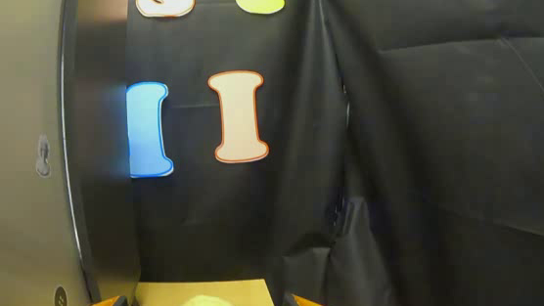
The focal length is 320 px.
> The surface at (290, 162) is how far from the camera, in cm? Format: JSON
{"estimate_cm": 88.0}
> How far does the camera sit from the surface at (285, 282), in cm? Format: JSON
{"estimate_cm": 87.0}
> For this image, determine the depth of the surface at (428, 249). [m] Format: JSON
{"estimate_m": 0.596}
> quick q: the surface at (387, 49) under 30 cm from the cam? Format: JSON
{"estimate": false}
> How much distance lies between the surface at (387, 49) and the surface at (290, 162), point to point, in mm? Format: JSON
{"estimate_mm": 437}
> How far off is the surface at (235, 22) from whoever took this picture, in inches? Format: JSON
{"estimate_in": 33.3}
